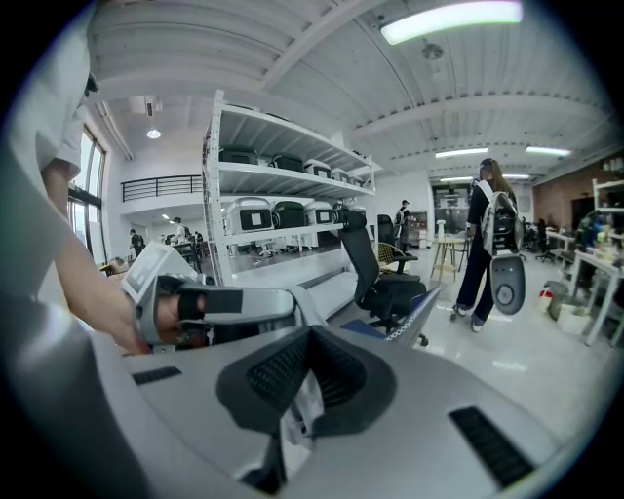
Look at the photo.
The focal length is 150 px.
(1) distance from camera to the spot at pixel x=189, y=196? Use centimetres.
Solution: Maybe 476.3 cm.
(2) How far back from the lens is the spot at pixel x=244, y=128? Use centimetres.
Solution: Roughly 87.3 cm from the viewpoint.
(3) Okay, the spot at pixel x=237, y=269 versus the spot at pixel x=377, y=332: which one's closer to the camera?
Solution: the spot at pixel x=377, y=332
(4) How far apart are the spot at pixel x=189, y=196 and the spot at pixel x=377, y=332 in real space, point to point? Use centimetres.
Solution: Close to 725.9 cm.
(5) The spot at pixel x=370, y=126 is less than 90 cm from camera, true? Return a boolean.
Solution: false
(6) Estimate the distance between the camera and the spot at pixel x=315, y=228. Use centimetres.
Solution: Looks like 117.2 cm.
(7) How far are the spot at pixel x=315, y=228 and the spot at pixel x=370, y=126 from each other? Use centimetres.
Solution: The distance is about 254.5 cm.
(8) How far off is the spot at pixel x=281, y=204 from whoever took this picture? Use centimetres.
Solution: It's roughly 116.8 cm from the lens.
